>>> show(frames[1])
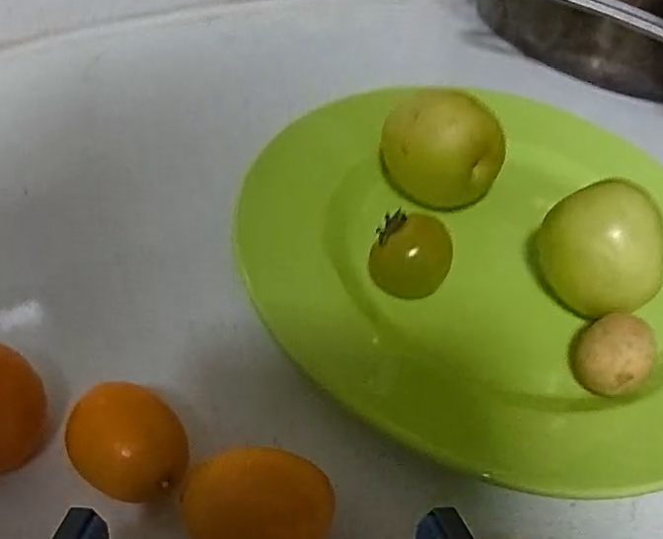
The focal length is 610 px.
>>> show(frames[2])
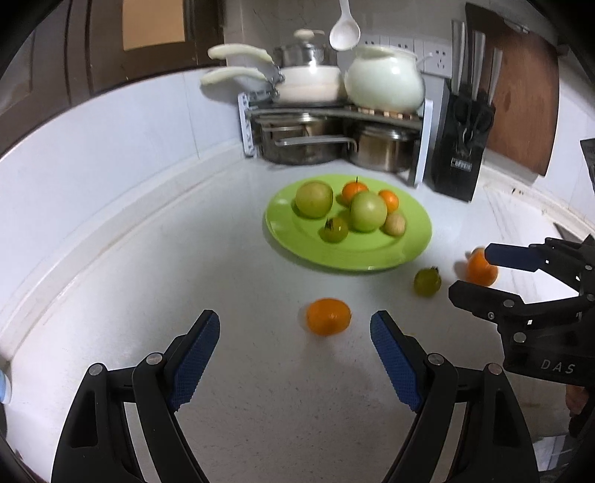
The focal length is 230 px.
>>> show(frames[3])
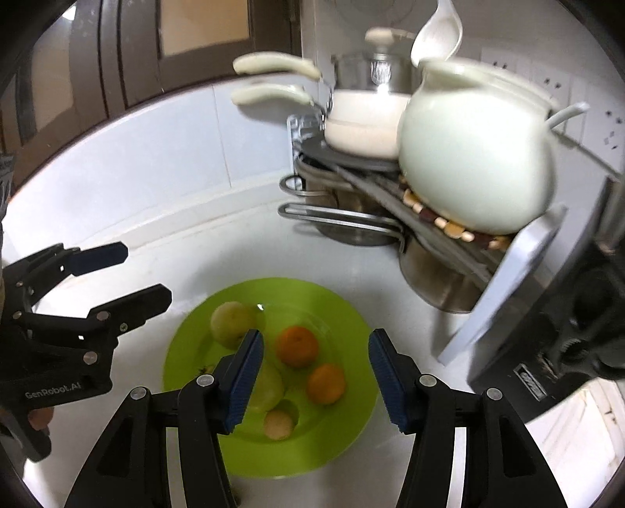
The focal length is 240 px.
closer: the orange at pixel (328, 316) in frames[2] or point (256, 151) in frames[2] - the orange at pixel (328, 316) in frames[2]
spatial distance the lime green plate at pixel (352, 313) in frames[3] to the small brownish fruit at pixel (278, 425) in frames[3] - 0.13m
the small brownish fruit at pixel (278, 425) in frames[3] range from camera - 0.16m
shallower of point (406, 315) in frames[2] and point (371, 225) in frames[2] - point (406, 315) in frames[2]
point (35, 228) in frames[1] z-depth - 0.24m
